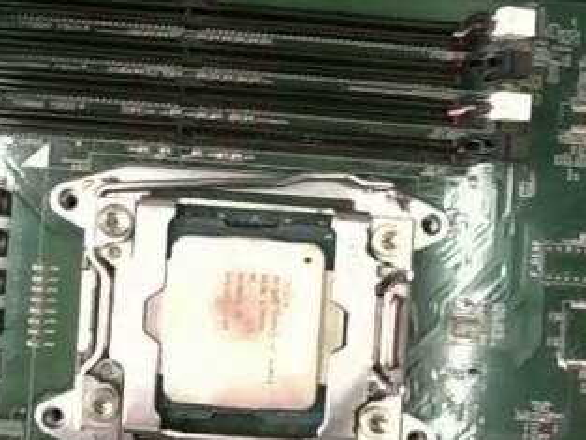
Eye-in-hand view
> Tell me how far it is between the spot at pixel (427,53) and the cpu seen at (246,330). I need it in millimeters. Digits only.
86
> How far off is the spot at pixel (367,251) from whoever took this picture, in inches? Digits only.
7.5
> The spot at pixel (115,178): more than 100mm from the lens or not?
Yes.
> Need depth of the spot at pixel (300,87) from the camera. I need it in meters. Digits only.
0.194
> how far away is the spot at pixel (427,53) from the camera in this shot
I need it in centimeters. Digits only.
19.9
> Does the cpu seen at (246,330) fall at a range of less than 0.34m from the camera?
Yes.
